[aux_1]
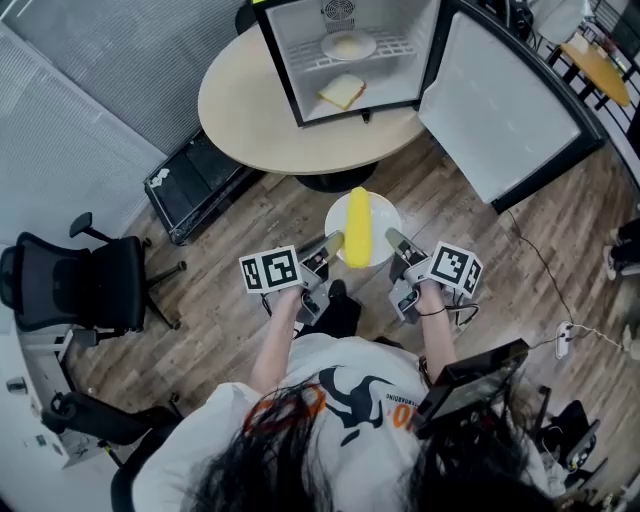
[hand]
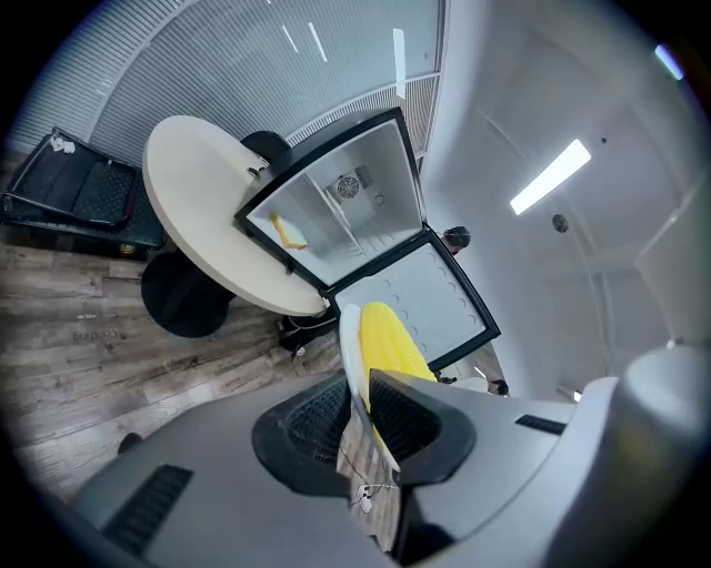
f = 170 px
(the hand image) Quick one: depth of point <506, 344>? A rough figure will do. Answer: 237 cm
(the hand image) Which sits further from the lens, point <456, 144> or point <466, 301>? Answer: point <456, 144>
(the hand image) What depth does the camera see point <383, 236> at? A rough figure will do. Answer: 62 cm
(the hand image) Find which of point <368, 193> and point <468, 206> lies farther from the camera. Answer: point <468, 206>
